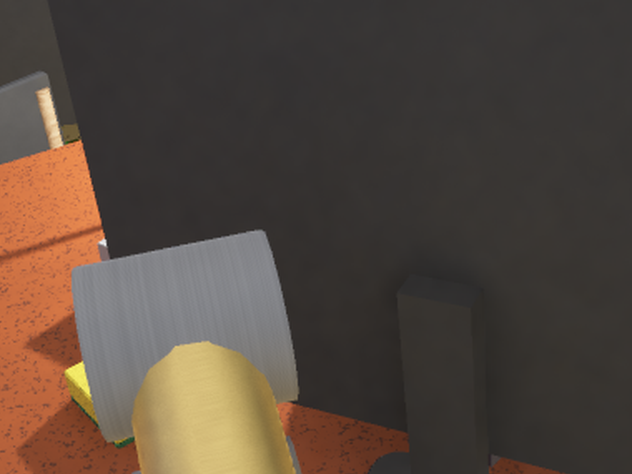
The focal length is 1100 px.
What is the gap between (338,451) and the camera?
104.0 centimetres

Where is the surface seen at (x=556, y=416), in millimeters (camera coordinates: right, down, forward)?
(175, 130, 792)

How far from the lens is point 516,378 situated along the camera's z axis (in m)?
0.790

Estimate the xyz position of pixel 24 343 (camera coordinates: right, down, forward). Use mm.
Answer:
(-327, 119, 1243)

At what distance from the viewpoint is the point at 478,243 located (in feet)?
2.438

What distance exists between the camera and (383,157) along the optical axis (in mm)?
742

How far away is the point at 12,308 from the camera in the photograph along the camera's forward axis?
1306mm

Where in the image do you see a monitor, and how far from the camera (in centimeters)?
(553,235), 71.2 centimeters

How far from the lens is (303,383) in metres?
0.899

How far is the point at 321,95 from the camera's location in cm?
73.9

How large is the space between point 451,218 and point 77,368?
53.4 cm

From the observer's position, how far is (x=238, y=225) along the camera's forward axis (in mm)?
839
